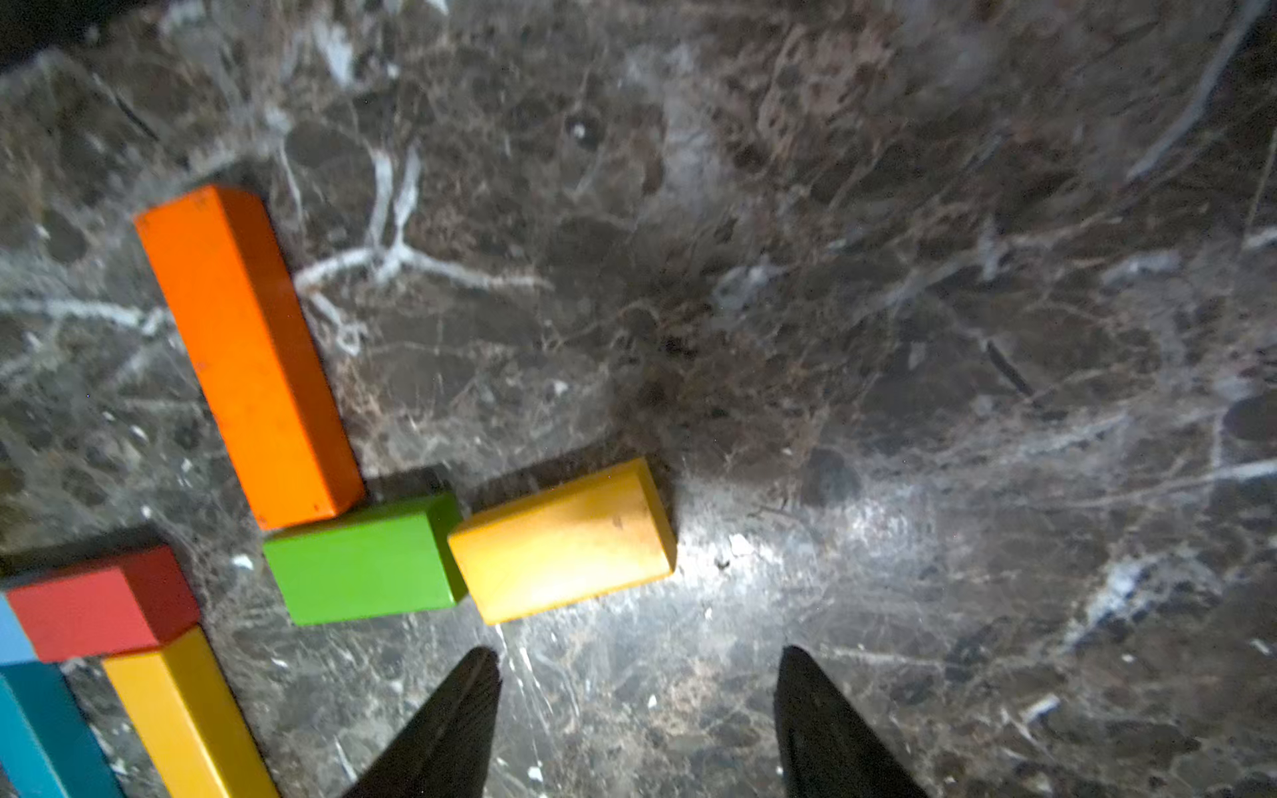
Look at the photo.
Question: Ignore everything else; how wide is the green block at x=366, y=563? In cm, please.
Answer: 3.1 cm.

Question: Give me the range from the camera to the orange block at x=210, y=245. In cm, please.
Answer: 12.0 cm.

